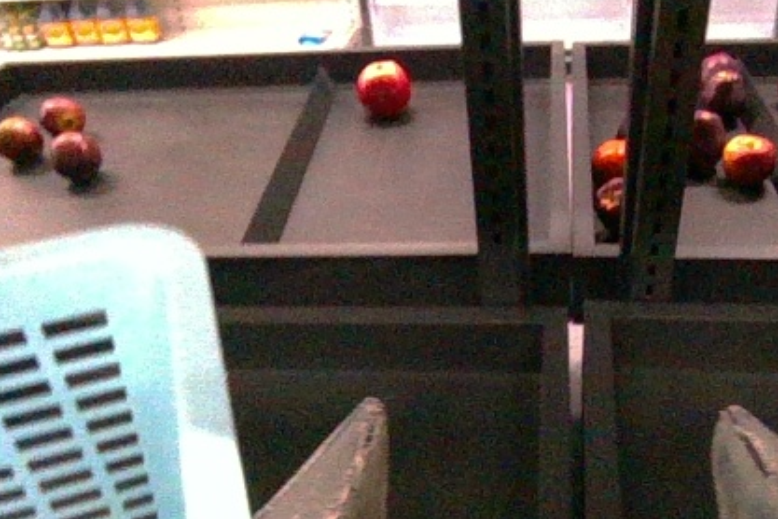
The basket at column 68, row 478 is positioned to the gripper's left.
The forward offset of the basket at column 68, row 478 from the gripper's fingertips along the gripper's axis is 188mm.
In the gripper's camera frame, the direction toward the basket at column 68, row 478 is down.
